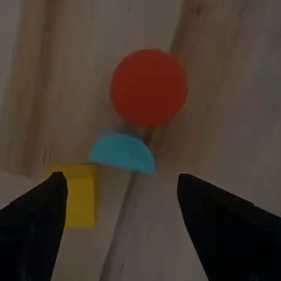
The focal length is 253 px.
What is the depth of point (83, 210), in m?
0.141
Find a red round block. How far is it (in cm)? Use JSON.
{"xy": [149, 88], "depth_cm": 9.8}
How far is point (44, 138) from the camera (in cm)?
16.7
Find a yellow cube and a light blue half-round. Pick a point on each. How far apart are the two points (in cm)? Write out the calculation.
Yellow cube: pixel (75, 194), depth ≈ 14.0 cm
Light blue half-round: pixel (122, 153), depth ≈ 13.6 cm
Gap in the image plane ≈ 3.5 cm
Depth gap = 14.0 - 13.6 = 0.4 cm
Distance = sqrt(gap in the image plane^2 + depth gap^2) = sqrt(3.5^2 + 0.4^2) = 3.5 cm
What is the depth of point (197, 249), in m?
0.091
